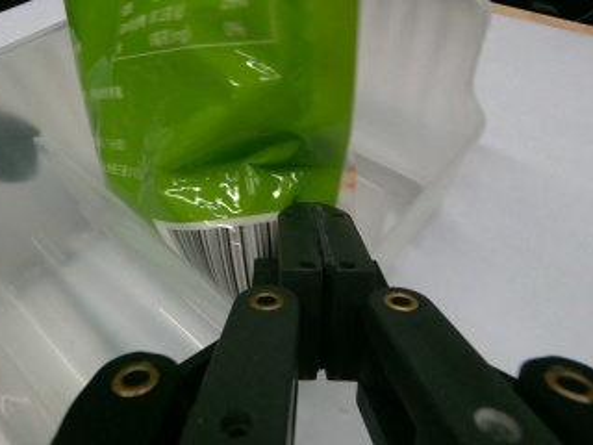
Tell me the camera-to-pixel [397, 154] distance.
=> The depth is 22.2 cm.
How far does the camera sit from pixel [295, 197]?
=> It's 10.9 cm away.
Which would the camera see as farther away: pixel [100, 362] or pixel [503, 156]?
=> Pixel [503, 156] is more distant.
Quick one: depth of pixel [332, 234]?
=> Estimated at 9.2 cm.
